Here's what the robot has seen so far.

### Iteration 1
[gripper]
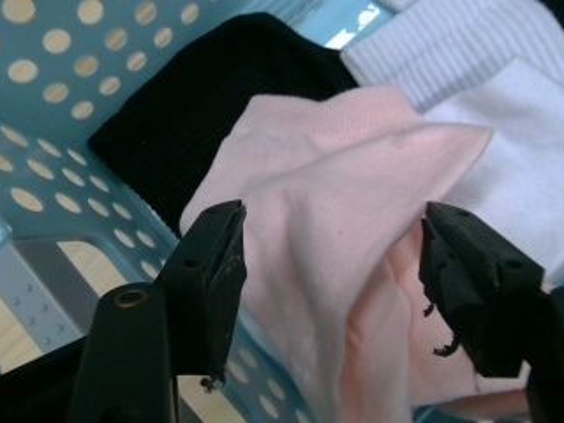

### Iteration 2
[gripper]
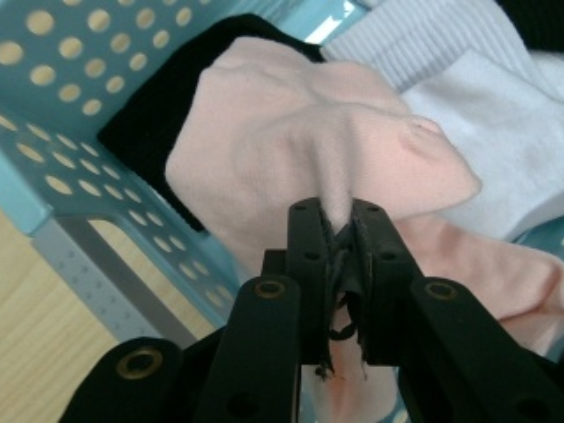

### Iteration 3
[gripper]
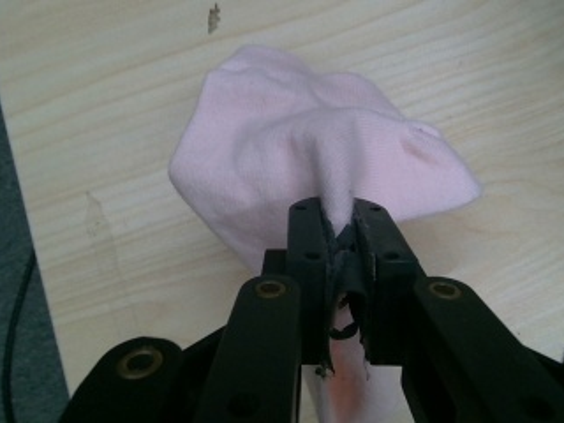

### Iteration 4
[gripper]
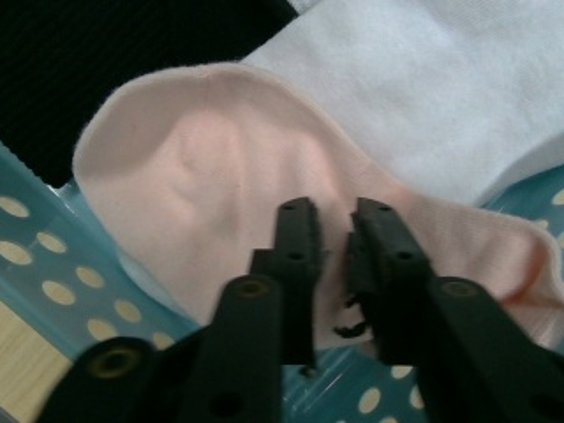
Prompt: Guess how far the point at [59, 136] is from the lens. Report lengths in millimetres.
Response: Maybe 128 mm.

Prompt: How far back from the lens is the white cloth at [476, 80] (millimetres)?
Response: Estimated at 111 mm.

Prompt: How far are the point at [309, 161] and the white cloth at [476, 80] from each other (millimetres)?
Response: approx 59 mm

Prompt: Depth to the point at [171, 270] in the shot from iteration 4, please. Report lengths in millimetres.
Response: I'd estimate 106 mm.

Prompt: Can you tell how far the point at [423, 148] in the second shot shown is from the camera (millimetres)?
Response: Its depth is about 114 mm.

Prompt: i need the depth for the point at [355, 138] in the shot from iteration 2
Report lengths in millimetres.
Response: Maybe 110 mm.

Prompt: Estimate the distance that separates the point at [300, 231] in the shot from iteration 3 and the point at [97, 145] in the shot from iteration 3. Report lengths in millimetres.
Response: roughly 136 mm

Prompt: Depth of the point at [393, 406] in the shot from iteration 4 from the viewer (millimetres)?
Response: 110 mm, roughly.

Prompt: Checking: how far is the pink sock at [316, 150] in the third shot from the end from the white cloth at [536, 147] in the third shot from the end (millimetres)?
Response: Somewhere around 107 mm.

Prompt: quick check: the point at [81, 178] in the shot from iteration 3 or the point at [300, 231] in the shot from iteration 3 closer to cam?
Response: Should be the point at [300, 231] in the shot from iteration 3.

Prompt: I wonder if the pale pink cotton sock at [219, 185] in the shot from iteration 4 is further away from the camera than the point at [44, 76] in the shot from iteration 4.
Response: Nope.

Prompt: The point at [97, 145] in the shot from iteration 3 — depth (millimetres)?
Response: I'd say 184 mm.

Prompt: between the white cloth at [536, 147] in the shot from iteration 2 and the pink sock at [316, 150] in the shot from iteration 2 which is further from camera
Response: Farther: the white cloth

